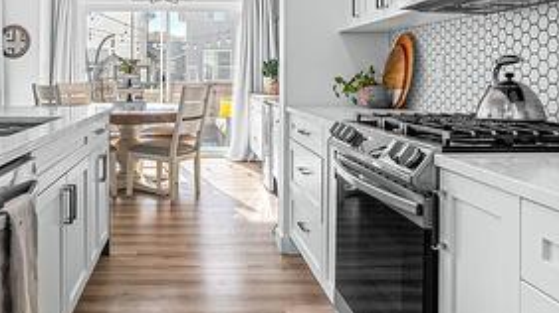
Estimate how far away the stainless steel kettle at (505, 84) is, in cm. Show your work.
Endpoints: (474, 112), (545, 112)
Real span ≈ 23.9 cm
Span in pixels = 545 - 474 = 71 px
Focal length ≈ 580 px
Distance from the camera = focal length * real span / span in pixels = 580 * 23.9 / 71 = 195.2 cm
